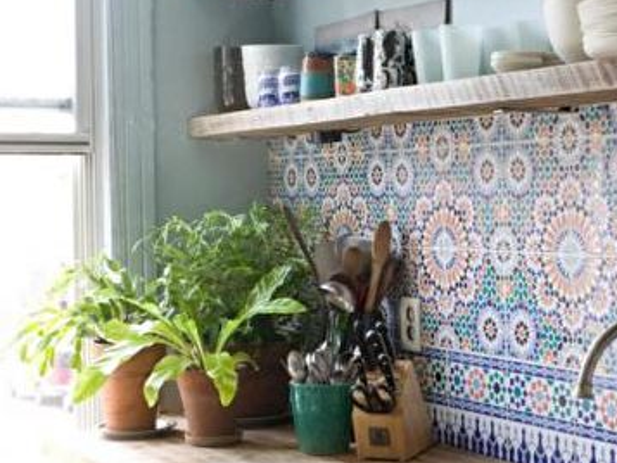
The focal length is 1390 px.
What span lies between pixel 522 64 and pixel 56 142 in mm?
1474

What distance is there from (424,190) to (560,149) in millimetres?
490

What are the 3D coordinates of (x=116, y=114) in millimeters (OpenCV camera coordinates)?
(-473, -289, 3472)

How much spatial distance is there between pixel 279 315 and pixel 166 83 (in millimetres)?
712

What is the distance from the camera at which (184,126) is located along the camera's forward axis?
3.58 meters

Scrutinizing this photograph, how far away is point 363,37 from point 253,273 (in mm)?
634

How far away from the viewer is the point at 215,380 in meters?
2.97

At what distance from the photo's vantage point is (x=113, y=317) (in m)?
3.22

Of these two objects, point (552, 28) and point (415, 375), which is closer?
point (552, 28)

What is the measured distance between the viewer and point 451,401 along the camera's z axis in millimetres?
2986

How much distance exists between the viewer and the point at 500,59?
2.36 m

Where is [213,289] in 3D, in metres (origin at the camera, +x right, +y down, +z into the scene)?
(-0.21, 0.13, 3.16)

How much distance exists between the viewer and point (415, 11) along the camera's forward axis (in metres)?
3.02

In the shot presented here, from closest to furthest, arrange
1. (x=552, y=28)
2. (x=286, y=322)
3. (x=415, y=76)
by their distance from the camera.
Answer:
1. (x=552, y=28)
2. (x=415, y=76)
3. (x=286, y=322)

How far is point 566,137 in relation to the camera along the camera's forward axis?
2.60 metres

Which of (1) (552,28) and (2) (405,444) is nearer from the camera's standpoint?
(1) (552,28)

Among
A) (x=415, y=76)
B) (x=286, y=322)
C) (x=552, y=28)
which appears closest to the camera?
(x=552, y=28)

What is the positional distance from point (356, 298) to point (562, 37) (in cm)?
97

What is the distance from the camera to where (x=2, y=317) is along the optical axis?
3.42 meters

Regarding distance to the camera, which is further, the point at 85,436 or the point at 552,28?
the point at 85,436

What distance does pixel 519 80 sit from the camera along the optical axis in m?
2.27

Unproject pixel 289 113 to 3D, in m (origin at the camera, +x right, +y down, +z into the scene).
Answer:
(-0.04, -0.26, 3.04)

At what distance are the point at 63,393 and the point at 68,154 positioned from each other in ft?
1.94
